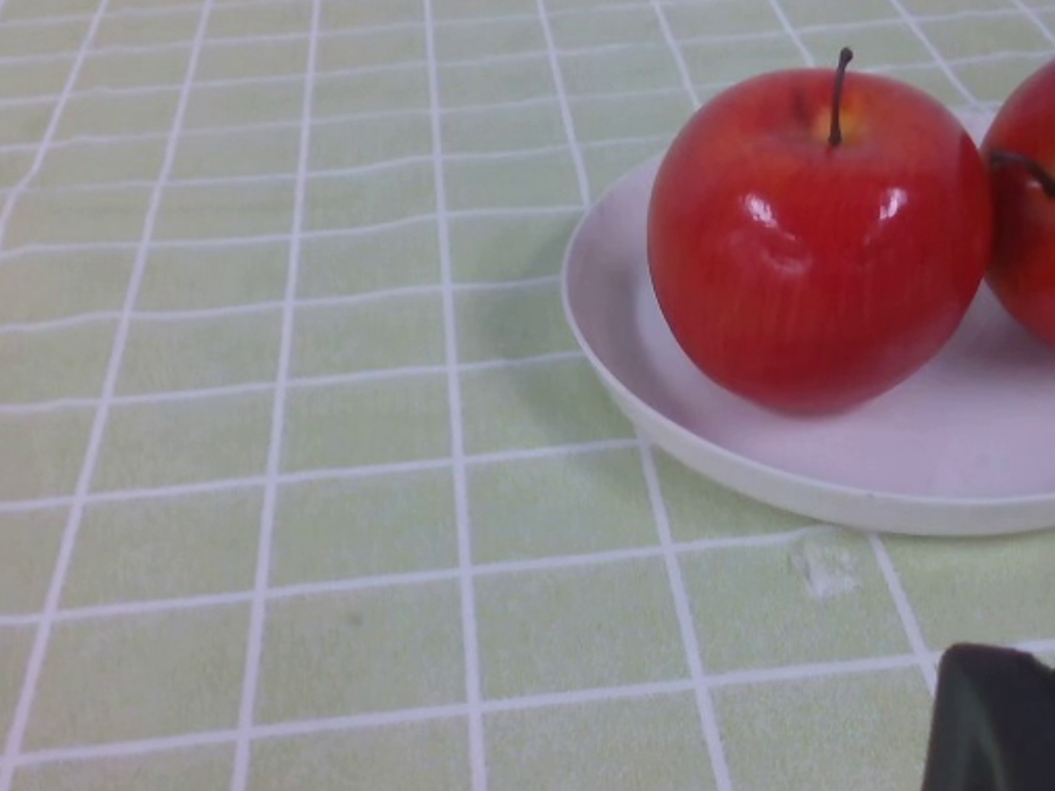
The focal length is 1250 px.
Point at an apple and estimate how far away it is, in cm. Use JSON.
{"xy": [820, 205], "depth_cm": 27.6}
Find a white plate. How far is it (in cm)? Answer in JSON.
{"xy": [1010, 436], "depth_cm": 31.1}
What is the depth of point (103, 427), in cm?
34.0
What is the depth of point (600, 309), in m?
0.345
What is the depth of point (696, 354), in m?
0.310
